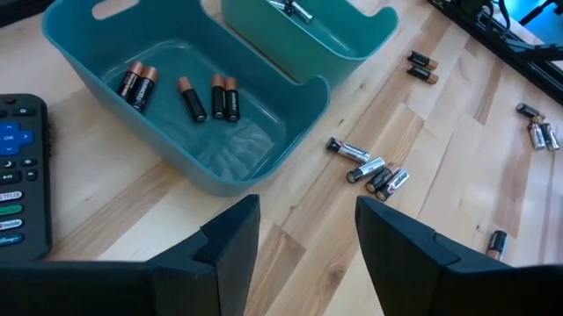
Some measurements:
**Someone who gets it right says the dark copper-ended battery near (134, 74) is on which side of the gripper in the camera view, left or right? Format: JSON**
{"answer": "left"}

**If someone blew on the copper-tipped battery near (190, 96) from the side facing the middle of the photo, which way would it drift in the image, left or right? Format: JSON**
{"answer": "left"}

**I want a half-size crop that excludes the part of the darker teal bin near (163, 33). Which half do I discard, right or left? Format: JSON**
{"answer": "left"}

